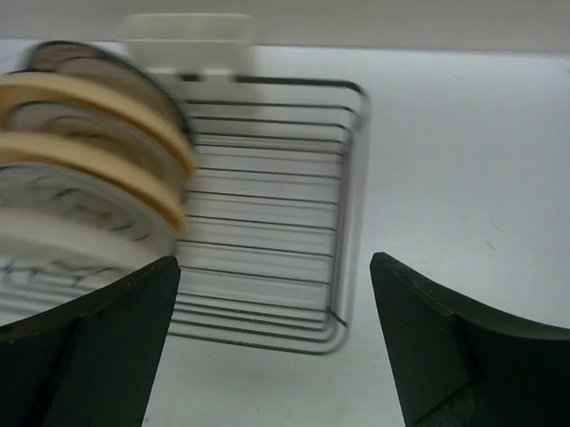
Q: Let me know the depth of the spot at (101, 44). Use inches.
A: 20.6
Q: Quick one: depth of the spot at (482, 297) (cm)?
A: 37.8
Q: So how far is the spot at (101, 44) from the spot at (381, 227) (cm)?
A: 48.8
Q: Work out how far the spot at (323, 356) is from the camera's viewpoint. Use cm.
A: 38.4
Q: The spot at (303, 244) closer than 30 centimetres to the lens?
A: No.
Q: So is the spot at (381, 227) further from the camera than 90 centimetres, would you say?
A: No.
